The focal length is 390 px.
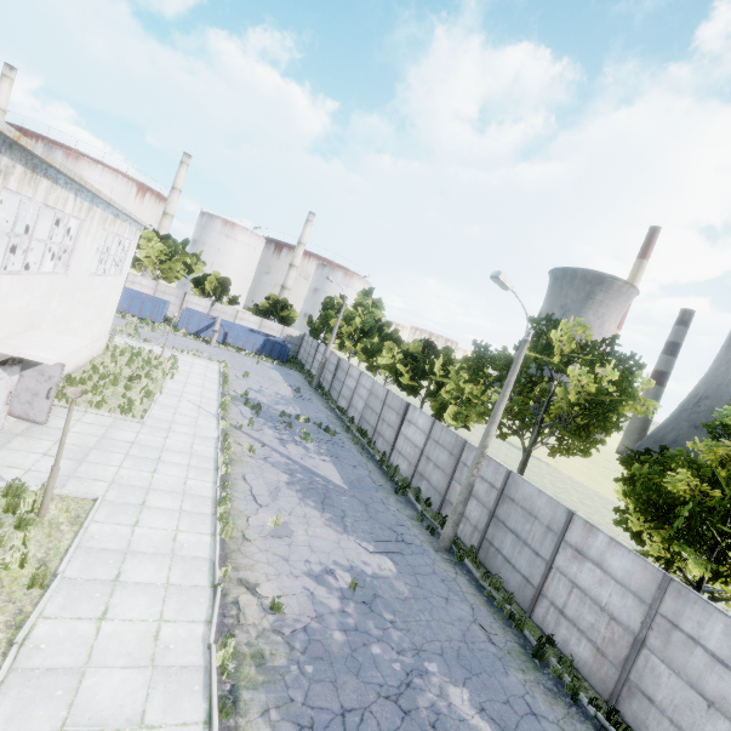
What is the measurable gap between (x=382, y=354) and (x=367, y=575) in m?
25.3

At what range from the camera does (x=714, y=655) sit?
27.6ft

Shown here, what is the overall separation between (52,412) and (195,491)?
663 centimetres

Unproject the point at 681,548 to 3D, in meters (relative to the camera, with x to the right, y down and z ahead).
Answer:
(8.35, 4.83, 10.11)

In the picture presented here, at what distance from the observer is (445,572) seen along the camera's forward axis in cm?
1331

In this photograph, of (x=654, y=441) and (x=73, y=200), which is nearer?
(x=73, y=200)

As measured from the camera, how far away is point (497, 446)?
42.1m

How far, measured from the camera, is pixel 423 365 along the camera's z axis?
32.5 metres

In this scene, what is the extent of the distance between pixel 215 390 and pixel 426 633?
18883 millimetres

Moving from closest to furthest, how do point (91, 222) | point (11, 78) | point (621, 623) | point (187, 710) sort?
point (187, 710)
point (621, 623)
point (91, 222)
point (11, 78)

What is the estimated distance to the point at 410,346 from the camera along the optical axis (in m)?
35.4

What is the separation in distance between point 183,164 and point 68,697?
8112cm

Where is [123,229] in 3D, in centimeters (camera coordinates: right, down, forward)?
(-1174, -658, 1898)

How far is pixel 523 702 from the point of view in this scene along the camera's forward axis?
9.01 meters

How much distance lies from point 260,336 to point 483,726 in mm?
39264

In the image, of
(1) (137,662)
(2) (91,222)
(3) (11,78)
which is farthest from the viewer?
(3) (11,78)

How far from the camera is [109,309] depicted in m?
21.6

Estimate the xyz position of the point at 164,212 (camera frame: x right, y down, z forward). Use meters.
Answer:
(-36.30, -27.59, 70.59)

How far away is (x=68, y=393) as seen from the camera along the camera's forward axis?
871 centimetres

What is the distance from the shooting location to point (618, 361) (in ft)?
59.3

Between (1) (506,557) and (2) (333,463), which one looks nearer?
(1) (506,557)

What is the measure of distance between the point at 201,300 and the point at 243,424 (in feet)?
103

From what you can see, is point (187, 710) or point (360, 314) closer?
point (187, 710)
